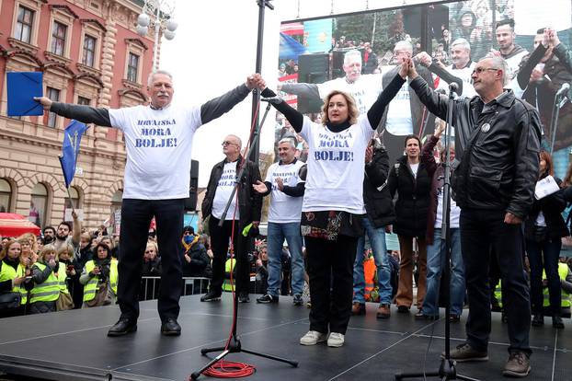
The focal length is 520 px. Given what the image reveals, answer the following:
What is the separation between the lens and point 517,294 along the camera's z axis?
10.5 feet

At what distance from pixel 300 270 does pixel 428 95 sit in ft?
10.2

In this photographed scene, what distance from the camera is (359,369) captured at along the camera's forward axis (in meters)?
3.09

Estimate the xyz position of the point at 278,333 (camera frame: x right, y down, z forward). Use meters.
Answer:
(-0.06, 1.15, 4.20)

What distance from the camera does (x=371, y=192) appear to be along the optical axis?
539 cm

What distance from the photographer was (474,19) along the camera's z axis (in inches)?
1078

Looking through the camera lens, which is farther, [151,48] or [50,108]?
[151,48]

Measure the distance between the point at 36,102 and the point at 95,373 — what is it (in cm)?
222

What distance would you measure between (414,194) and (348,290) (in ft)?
6.56

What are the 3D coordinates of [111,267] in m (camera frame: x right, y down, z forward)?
(-2.38, 1.05, 7.10)

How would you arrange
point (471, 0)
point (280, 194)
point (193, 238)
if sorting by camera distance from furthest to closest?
1. point (471, 0)
2. point (193, 238)
3. point (280, 194)

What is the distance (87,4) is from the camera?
27344 mm

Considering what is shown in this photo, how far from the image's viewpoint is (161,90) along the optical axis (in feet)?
13.4

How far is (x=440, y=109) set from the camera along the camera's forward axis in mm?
3553

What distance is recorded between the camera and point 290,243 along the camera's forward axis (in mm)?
5996

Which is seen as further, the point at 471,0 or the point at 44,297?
the point at 471,0

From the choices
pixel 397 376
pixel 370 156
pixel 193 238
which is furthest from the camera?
pixel 193 238

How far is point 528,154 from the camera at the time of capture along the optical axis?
10.3 ft

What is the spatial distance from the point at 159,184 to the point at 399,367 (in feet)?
7.16

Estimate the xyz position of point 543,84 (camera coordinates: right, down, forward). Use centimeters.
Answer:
(1205, -498, 2434)

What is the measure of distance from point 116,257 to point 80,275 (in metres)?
0.56

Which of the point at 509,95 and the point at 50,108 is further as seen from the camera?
the point at 50,108

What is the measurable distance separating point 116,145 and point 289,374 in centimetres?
2727
